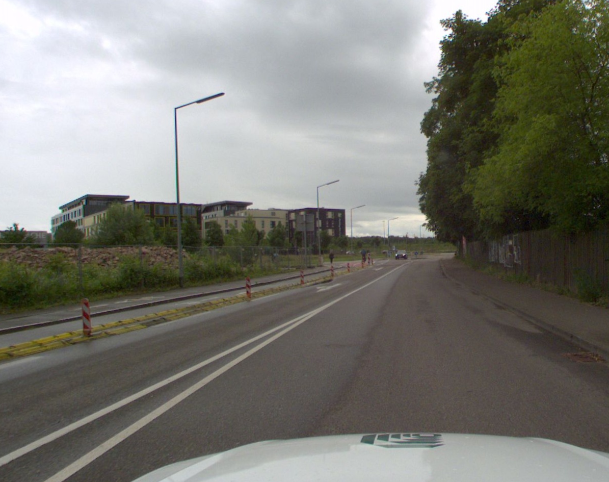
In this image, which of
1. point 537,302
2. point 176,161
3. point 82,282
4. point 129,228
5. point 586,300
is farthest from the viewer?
point 129,228

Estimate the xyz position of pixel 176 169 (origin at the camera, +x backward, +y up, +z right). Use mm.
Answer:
(-24416, 3283, -5596)

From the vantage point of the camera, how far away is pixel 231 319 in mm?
12495

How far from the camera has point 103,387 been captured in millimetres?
6277

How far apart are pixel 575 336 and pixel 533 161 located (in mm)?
4121

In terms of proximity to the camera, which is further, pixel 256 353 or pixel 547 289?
pixel 547 289

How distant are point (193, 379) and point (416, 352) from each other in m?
3.23

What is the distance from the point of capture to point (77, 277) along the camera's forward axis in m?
19.0

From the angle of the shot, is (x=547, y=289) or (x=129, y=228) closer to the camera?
(x=547, y=289)

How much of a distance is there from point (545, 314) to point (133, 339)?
8.45 metres

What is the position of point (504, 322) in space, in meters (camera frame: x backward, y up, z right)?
(-10.17, -1.75, 4.40)

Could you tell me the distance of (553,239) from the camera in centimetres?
1585

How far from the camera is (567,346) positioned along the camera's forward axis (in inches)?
291

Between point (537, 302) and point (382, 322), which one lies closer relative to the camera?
point (382, 322)

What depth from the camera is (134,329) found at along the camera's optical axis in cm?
1140

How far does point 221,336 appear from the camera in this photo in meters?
9.67

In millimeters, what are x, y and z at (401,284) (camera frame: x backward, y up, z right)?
(-23002, -2041, 4766)

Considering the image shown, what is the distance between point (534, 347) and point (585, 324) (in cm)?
170

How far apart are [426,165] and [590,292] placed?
1689 centimetres

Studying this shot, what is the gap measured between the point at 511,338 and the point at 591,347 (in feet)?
5.12

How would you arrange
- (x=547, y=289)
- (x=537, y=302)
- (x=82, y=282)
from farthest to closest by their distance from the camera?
1. (x=82, y=282)
2. (x=547, y=289)
3. (x=537, y=302)

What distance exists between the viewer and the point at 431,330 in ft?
30.9

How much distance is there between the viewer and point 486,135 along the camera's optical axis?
17.9 metres
